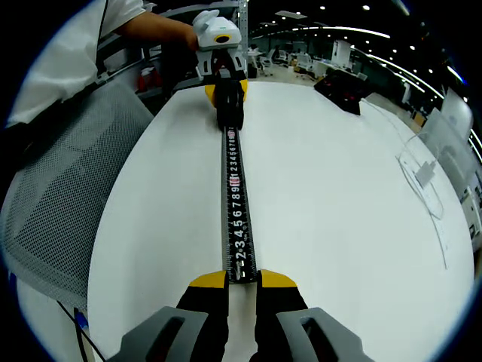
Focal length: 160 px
<question>Camera-to-tape measure range? Give it in mm. Tell me briefly.</question>
<answer>It's about 119 millimetres away.</answer>
<question>Measure the width of the tape measure from the image. Give it in mm. Tell me briefly.</question>
<answer>Somewhere near 24 millimetres.</answer>
